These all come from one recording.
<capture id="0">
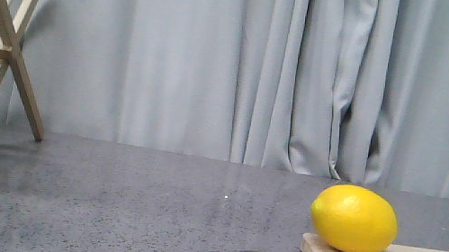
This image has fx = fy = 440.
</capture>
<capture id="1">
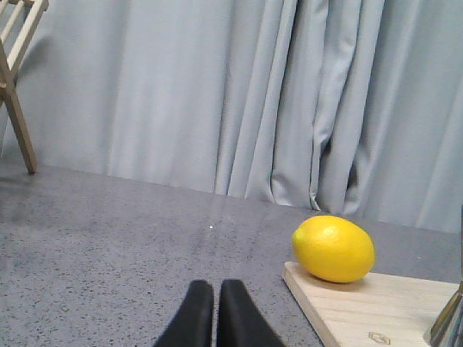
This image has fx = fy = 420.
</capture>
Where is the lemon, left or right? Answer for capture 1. right
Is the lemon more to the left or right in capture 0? right
